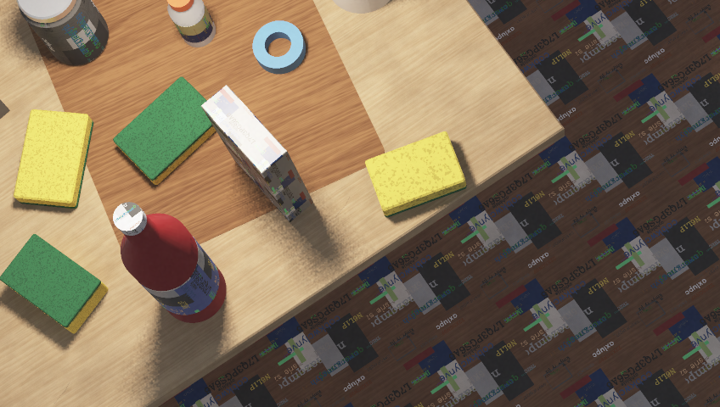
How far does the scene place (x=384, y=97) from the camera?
2018 mm

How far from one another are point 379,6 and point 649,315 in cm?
97.5

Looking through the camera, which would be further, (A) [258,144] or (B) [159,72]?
(B) [159,72]

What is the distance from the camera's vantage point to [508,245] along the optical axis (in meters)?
2.867

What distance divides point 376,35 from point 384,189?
0.207 m

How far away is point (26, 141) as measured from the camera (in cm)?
203.1

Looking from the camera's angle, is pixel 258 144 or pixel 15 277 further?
pixel 15 277

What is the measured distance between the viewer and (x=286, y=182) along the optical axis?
6.176ft

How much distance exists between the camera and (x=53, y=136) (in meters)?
2.028

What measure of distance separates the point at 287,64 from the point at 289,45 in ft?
0.122

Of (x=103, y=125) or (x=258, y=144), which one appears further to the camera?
(x=103, y=125)

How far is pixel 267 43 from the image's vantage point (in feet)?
6.725

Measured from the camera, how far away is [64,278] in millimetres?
1961

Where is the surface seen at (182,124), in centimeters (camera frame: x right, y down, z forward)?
(-21.0, -9.4, 201.3)

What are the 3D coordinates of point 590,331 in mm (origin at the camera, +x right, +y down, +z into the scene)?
(378, 211, 2806)

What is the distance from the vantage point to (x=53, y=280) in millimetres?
1962

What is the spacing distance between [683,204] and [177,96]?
1126 mm

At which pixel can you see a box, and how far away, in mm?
(257, 153), 1818 mm
